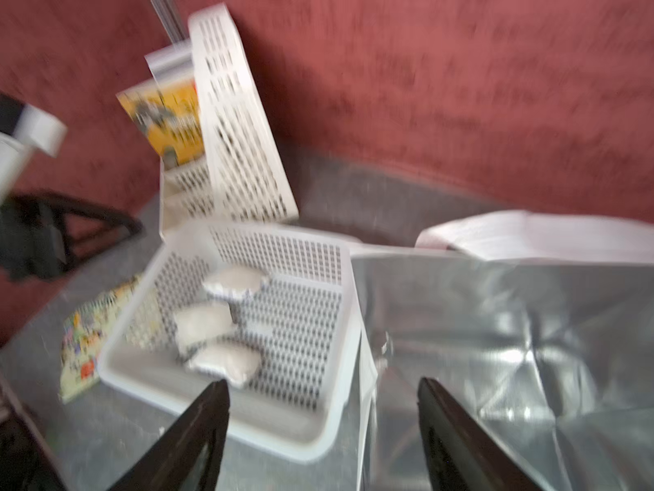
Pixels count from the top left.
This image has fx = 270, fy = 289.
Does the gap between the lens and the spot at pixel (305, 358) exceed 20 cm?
yes
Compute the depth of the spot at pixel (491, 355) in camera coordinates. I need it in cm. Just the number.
40.0
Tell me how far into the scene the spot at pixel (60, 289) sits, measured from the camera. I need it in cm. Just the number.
58.1
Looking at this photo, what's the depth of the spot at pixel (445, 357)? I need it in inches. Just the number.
16.2
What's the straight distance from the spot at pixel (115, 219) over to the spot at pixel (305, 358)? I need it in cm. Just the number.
31.4
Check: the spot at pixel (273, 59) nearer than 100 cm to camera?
yes
